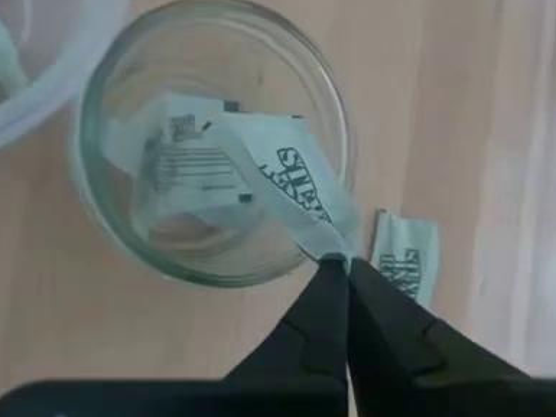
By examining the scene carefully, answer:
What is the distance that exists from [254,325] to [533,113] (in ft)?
0.603

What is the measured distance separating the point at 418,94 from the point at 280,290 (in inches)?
4.09

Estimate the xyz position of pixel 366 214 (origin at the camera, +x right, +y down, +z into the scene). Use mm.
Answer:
(36, 2, 189)

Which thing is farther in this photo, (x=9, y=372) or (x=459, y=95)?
(x=459, y=95)

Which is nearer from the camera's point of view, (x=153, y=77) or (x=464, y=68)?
(x=153, y=77)

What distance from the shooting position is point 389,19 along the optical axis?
0.193 m

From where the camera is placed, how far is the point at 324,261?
104mm

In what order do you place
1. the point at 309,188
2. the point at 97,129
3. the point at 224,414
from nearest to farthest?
the point at 224,414, the point at 309,188, the point at 97,129

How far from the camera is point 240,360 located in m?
0.062

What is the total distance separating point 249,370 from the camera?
0.198 feet

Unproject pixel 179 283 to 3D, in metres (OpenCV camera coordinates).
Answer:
(-0.032, 0.024, 0.152)

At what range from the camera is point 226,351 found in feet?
0.526

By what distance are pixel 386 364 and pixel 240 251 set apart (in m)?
0.084

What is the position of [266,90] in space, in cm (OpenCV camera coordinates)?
(-0.4, -4.2, 16.6)

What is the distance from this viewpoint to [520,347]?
0.238 metres

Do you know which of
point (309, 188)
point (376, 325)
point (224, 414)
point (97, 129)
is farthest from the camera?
point (97, 129)

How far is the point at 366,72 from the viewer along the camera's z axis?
7.39 inches

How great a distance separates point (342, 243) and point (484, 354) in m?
0.054

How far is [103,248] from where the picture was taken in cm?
14.1

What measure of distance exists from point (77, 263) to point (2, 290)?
0.066 feet

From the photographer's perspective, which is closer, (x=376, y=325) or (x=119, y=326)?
(x=376, y=325)

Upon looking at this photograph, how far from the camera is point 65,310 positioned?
0.136 m

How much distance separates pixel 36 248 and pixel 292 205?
0.075 metres
